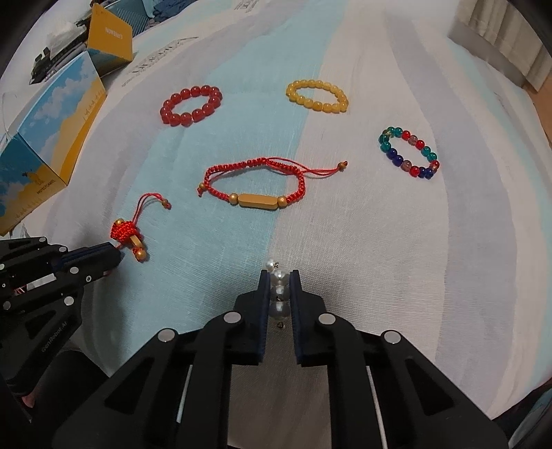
(1) How far off is the spot at column 101, row 198 from whoever took this picture?
Solution: 159 millimeters.
(2) From the camera, how far is the spot at column 121, row 294?
Solution: 128 millimeters.
(3) Now determine: the spot at column 180, row 254 or the spot at column 453, row 149, which is farther from the camera?
Solution: The spot at column 453, row 149.
(4) The spot at column 147, row 177 closer than 400 millimeters to the lens? True or false?
Solution: True.
(5) camera to the spot at column 138, row 183 distance pls
Solution: 165 millimeters.
(6) In this image, is the spot at column 345, row 286 over 70 millimeters away from the camera? True or false?
Solution: True.
(7) Please compute the straight-line distance between the spot at column 121, row 294 and the spot at column 180, row 254.
Solution: 65 millimeters.
